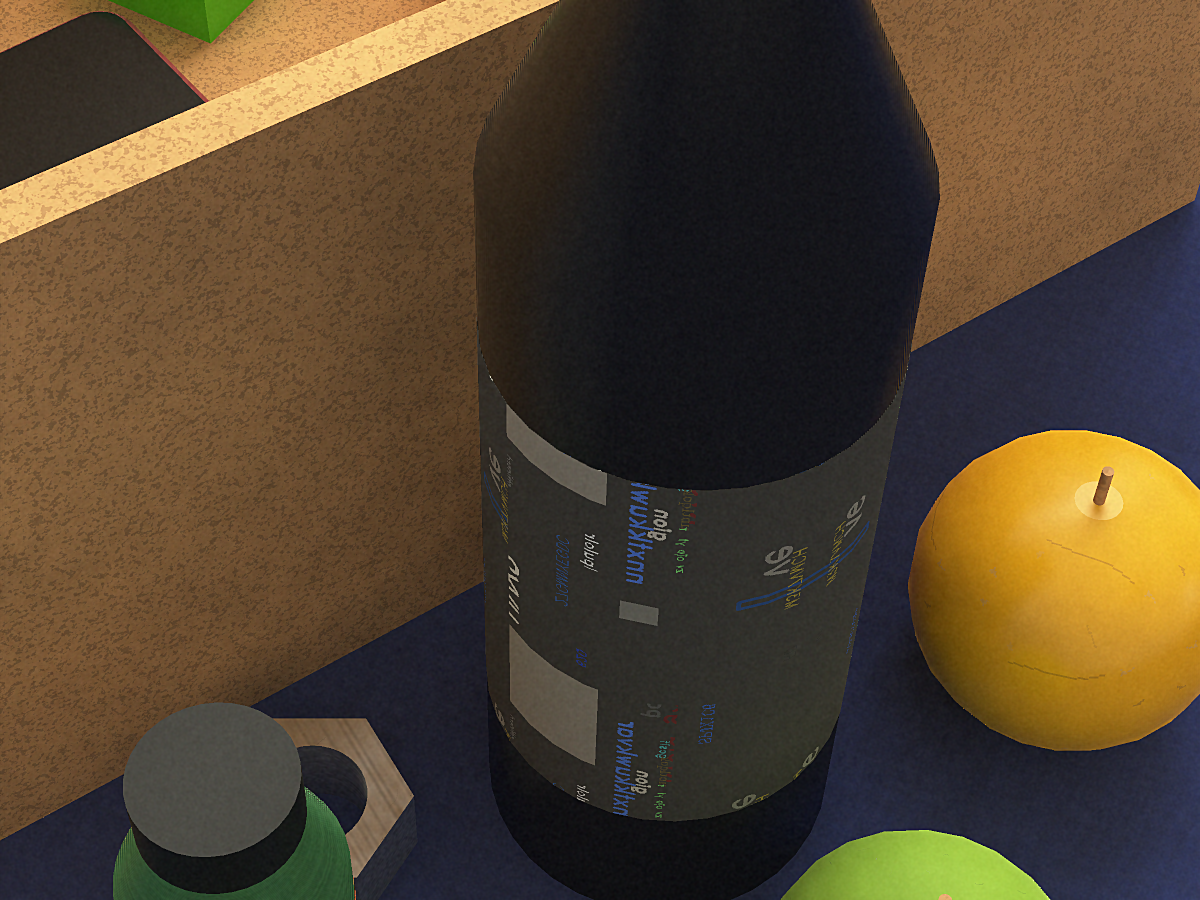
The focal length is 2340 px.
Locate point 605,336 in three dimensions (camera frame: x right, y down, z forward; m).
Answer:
(0.001, -0.018, 0.361)

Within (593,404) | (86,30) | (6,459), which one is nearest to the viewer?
(593,404)

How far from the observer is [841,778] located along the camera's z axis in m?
0.53

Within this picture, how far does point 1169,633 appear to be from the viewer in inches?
19.15

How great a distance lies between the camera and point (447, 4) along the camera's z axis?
1.405 feet

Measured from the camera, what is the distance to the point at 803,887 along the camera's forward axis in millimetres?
456

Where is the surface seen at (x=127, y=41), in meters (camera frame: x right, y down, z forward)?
(-0.132, -0.114, 0.653)

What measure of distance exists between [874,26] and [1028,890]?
183 mm

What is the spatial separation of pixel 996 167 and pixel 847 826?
16.4 cm

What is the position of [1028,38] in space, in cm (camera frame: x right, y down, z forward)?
(9.8, -9.4, 53.3)

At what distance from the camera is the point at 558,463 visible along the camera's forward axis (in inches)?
15.45

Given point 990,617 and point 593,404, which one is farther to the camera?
point 990,617

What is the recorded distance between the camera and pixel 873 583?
1.831 ft

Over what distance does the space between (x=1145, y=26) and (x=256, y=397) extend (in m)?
0.24

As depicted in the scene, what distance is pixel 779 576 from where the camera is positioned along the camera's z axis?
41.0 cm

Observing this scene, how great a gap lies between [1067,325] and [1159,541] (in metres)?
0.13

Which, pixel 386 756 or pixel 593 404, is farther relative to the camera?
pixel 386 756

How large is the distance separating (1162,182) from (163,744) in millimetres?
339

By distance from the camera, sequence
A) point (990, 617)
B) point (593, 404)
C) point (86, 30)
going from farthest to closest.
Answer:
point (86, 30)
point (990, 617)
point (593, 404)

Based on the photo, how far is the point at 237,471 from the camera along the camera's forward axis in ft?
1.54

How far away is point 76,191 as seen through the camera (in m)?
0.40

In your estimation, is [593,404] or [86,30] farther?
[86,30]

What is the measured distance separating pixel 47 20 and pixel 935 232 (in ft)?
0.89
